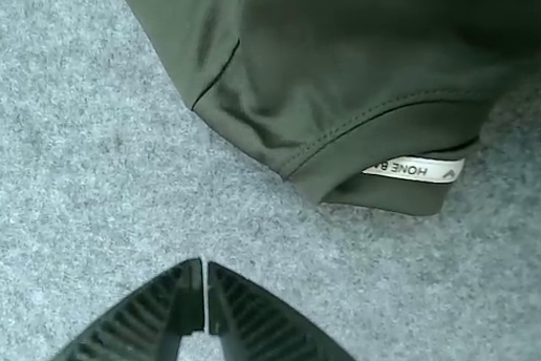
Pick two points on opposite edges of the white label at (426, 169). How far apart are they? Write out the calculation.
True size ≈ 3.5 cm
Endpoints: (369, 167), (460, 171)
Apparent size = √((460 − 369)² + (171 − 167)²) = 91 px
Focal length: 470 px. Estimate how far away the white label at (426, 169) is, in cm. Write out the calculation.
Distance from the camera = focal length × true size / apparent size = 470 × 3.5 / 91 = 18.1 cm
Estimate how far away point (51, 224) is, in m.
0.27
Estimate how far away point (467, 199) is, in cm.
21.2
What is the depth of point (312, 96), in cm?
20.1
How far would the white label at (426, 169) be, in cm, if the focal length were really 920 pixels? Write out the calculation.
Distance from the camera = focal length × true size / apparent size = 920 × 3.5 / 91 = 35.4 cm
